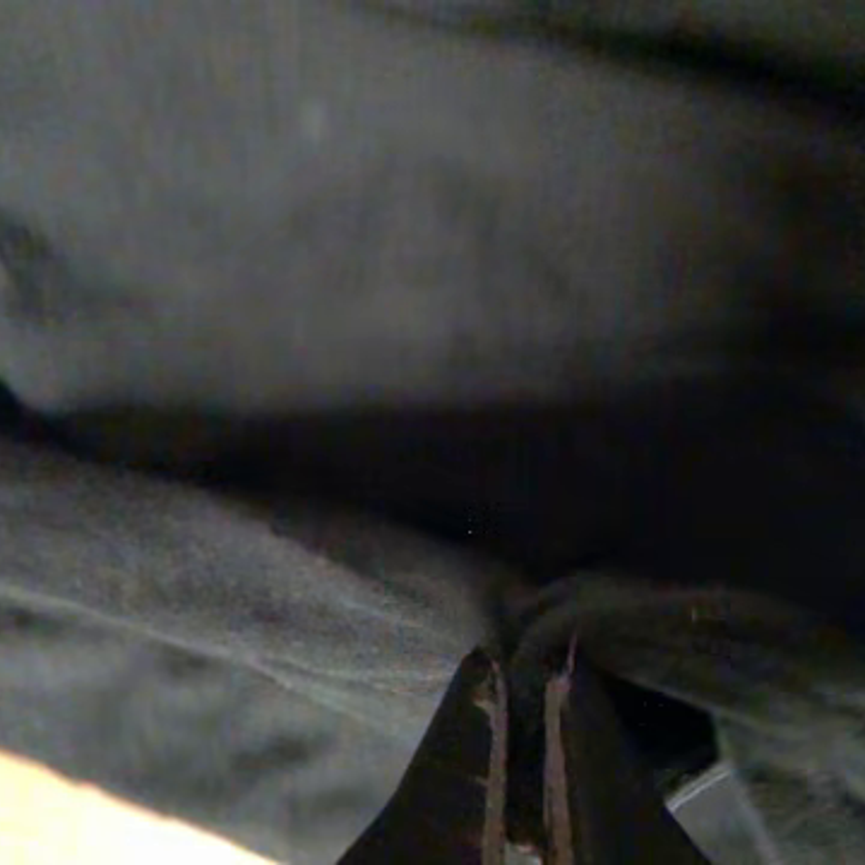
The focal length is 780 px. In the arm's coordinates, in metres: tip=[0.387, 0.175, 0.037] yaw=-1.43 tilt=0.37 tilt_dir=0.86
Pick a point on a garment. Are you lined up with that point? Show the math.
Garment: at (700, 335)
Going straight down, the gripper lands at: (586, 603)
Offset right in the image ~ 0.017 m
Offset up in the image ~ 0.044 m
Image right, in the arm's axes = (cos(yaw), sin(yaw)) = (cos(-1.43), sin(-1.43)) = (0.140, -0.990)
Image up, in the arm's axes = (-sin(yaw), cos(yaw)) = (0.990, 0.140)
Move = offset right * image right + offset up * image up = 0.017 * (0.140, -0.990) + 0.044 * (0.990, 0.140) = (0.046, -0.011) m
Goal = tip + move = (0.387, 0.175) + (0.046, -0.011) = (0.433, 0.164) m
Distance to move = sqrt(0.046**2 + (-0.011)**2) = 0.047 m
Lined up (within 0.02 m)? 0.047 >= 0.02, so no
